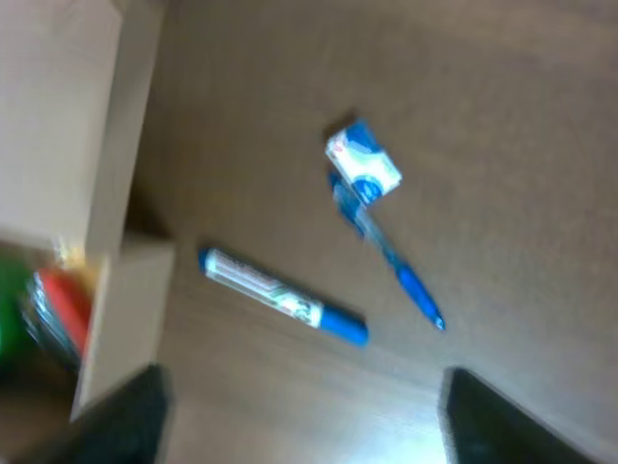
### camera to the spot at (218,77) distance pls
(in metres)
0.316 m

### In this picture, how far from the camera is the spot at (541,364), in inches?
12.4 in

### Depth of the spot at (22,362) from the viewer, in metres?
0.331 m

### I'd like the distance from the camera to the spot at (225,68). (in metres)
0.315 m

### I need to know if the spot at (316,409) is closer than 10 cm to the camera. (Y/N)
N

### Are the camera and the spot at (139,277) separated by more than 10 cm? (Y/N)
Y

